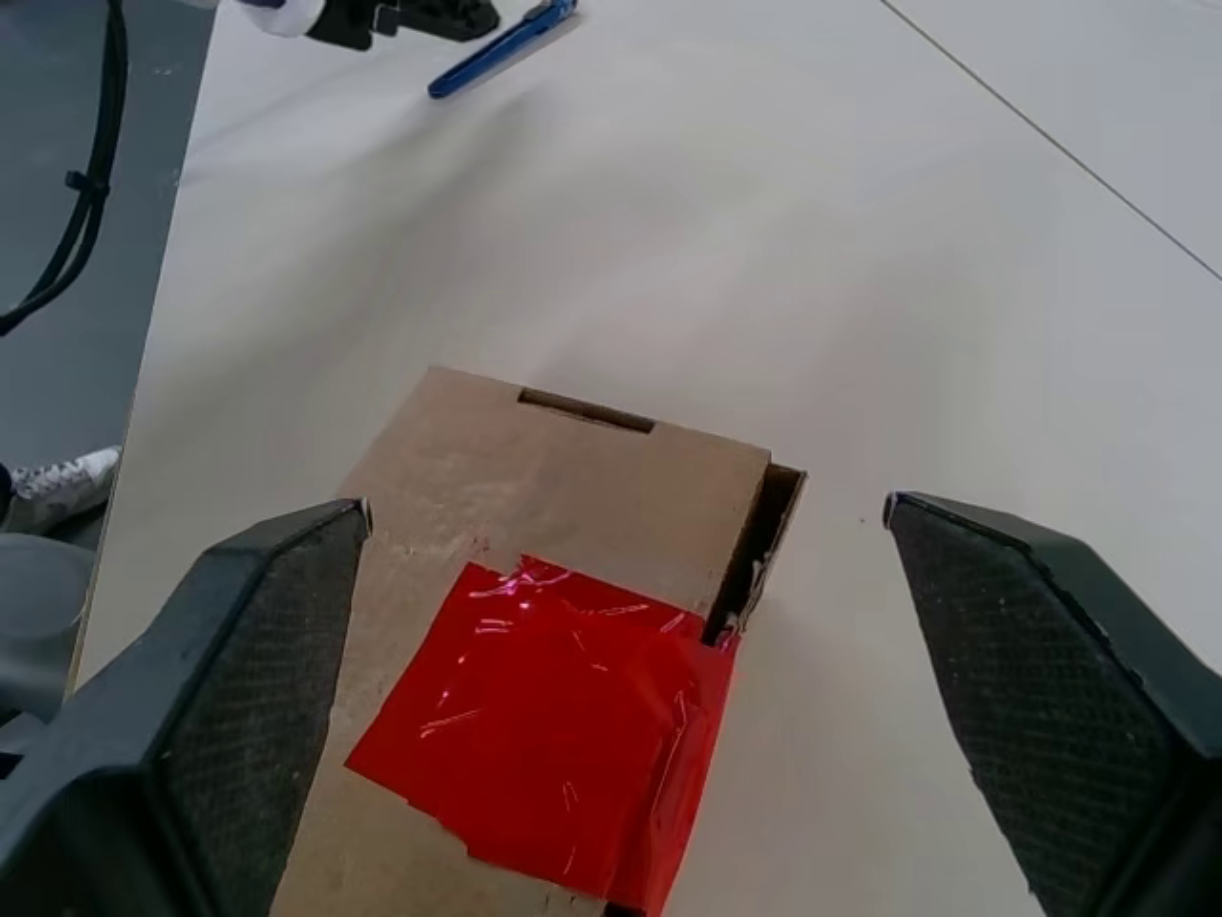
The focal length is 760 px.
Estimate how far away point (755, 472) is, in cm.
15.9
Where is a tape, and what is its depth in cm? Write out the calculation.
Pixel: (545, 736)
Edges: (406, 673), (704, 779)
Size in the image = √((704 − 406)² + (779 − 673)²) = 316 px
Actual size ≈ 5.5 cm
Depth = focal length × actual size ÷ size in the image = 760 × 5.5 ÷ 316 = 13.2 cm
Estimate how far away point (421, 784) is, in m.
0.122
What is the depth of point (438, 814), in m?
0.119
